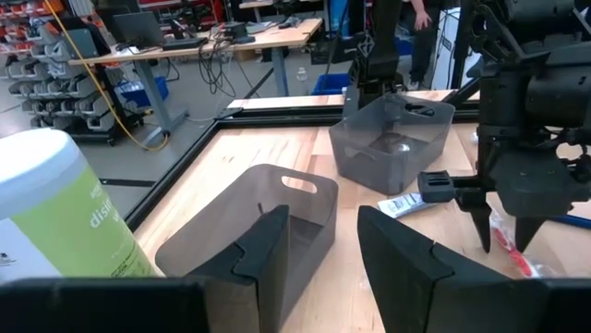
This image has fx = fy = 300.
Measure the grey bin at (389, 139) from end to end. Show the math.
Real size ≈ 18.2 cm
Opposite edges: (336, 124), (438, 155)
Size in pixels = √((438 - 336)² + (155 - 124)²) = 107 px
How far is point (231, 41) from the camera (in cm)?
197.1
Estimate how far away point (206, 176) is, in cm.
57.4
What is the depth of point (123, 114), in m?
2.84
